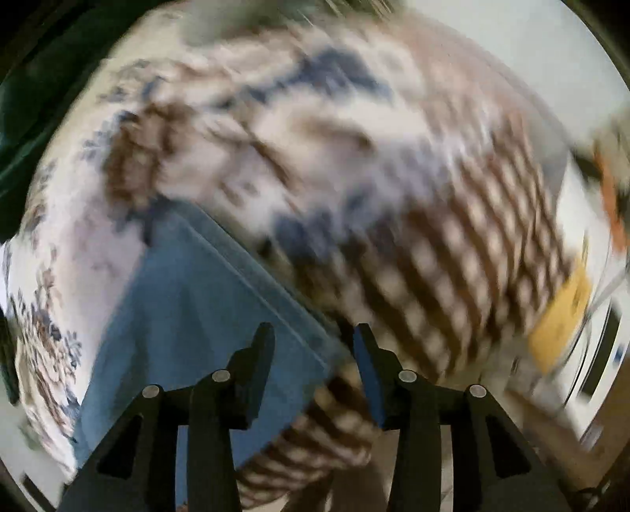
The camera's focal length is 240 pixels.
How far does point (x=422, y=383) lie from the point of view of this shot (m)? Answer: 0.066 m
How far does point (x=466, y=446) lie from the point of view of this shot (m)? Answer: 0.044 m
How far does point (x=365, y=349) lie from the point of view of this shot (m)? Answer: 0.093 m
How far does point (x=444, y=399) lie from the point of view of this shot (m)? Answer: 0.063 m
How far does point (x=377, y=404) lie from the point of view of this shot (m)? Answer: 0.067 m
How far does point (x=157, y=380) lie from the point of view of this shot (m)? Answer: 0.128 m
